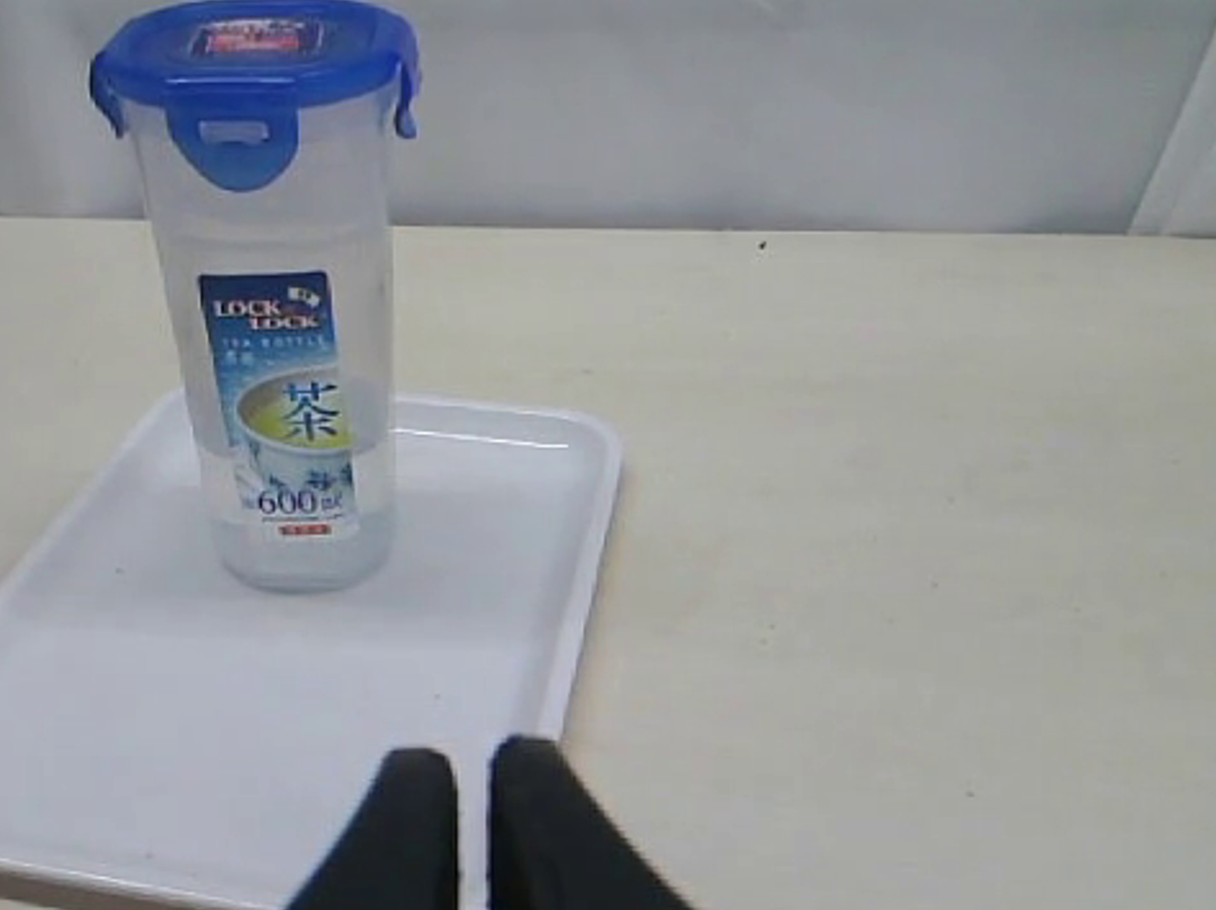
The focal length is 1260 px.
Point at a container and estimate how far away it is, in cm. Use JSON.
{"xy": [260, 109], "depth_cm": 32.2}
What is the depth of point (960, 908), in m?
0.338
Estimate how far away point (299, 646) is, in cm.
42.8
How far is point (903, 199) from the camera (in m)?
0.708
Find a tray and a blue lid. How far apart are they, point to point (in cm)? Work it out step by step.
Tray: at (147, 726), depth ~ 39.8 cm
Blue lid: at (260, 57), depth ~ 33.1 cm
Difference in the image plane ~ 18.9 cm
Depth difference = 39.8 - 33.1 = 6.7 cm
Straight-line distance = sqrt(difference in the image plane**2 + depth difference**2) = sqrt(18.9**2 + 6.7**2) = 20.1 cm
